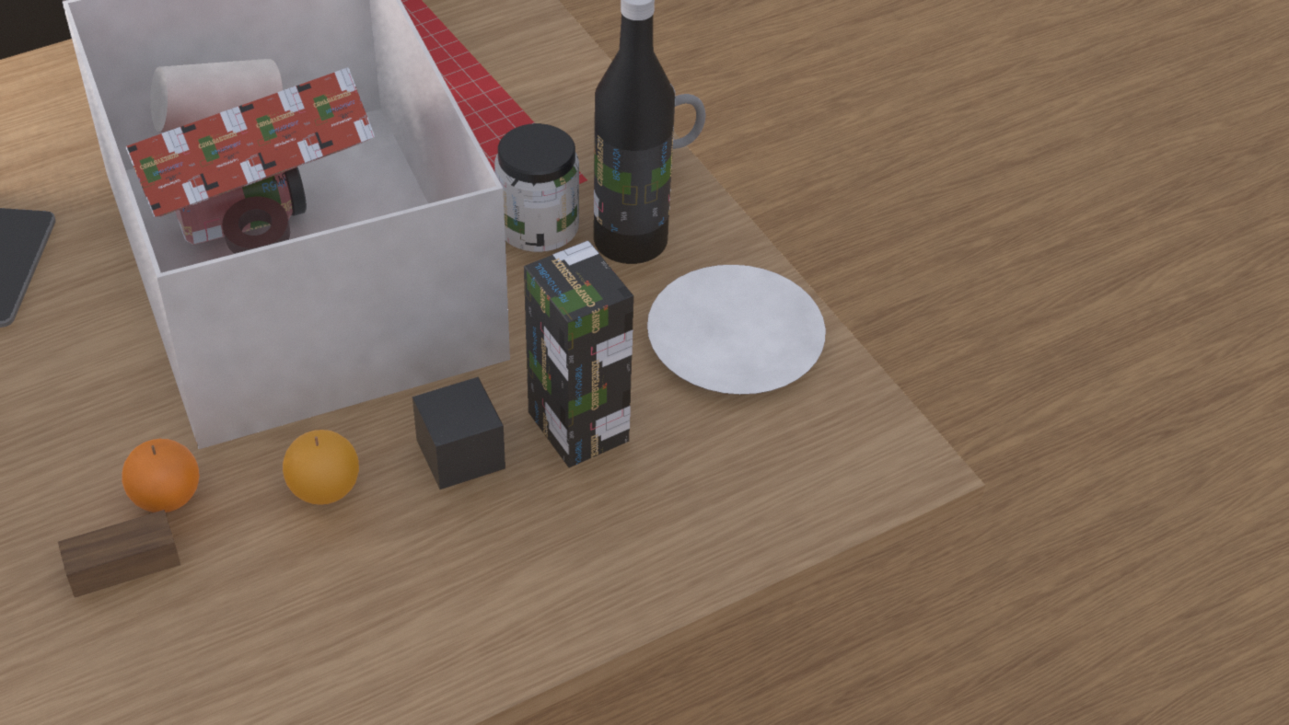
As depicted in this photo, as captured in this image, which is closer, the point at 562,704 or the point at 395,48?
the point at 395,48

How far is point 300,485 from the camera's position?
1562 mm

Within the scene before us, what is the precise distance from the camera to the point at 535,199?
1761mm

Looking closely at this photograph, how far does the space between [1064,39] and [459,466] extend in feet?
6.321

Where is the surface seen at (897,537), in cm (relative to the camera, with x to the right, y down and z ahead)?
(22.7, 15.7, 161.8)

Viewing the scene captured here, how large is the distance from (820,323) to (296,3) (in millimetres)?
620

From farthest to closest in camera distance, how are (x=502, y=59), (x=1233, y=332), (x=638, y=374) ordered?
(x=1233, y=332)
(x=502, y=59)
(x=638, y=374)

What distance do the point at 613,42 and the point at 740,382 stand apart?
155.0 centimetres

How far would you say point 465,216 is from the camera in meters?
1.566

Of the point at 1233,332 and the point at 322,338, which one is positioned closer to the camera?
the point at 322,338

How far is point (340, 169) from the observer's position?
1893mm

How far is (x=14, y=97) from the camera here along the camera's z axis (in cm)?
196.2

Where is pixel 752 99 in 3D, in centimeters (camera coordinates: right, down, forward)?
(18.2, -44.2, 303.4)

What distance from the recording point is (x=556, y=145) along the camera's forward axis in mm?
1769

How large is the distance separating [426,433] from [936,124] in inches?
64.28

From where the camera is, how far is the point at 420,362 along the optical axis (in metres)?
1.675

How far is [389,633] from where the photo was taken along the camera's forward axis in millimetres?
1510

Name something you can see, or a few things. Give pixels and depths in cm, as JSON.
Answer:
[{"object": "bottle", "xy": [633, 144], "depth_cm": 169.8}, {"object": "box", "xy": [250, 143], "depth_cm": 157.4}]
